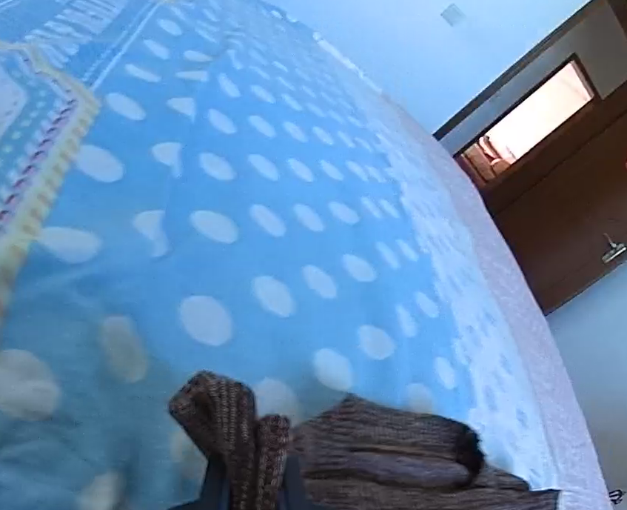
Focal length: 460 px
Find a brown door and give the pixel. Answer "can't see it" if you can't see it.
(605, 176)
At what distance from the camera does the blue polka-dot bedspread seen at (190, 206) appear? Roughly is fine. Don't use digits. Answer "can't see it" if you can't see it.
twenty-seven centimetres
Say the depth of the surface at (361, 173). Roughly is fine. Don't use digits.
fifty-four centimetres
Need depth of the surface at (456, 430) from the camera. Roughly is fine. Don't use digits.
twenty-nine centimetres
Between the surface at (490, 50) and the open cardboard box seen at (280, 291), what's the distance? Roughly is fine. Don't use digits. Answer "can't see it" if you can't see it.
can't see it
